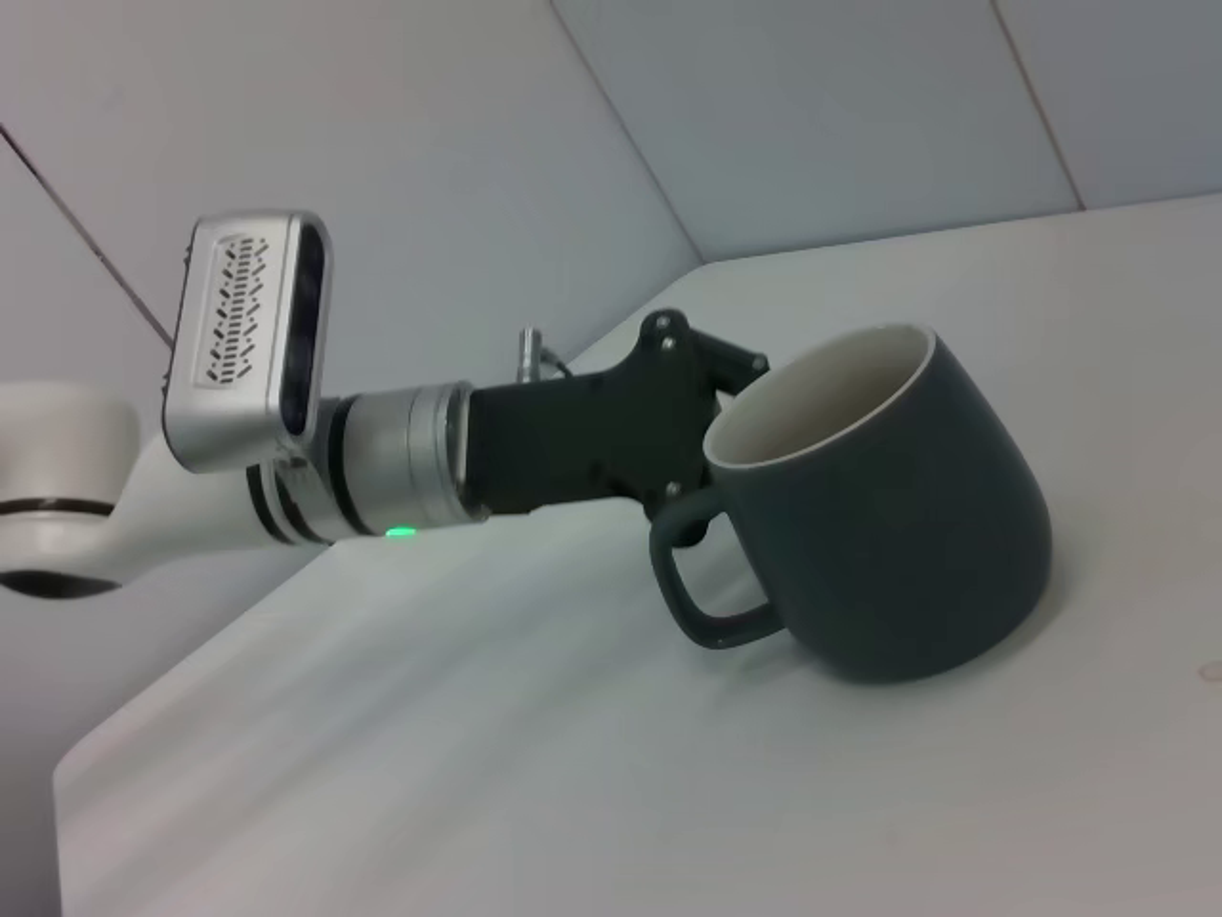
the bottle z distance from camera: Can't see any bottle.
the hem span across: Hem not visible.
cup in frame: True.
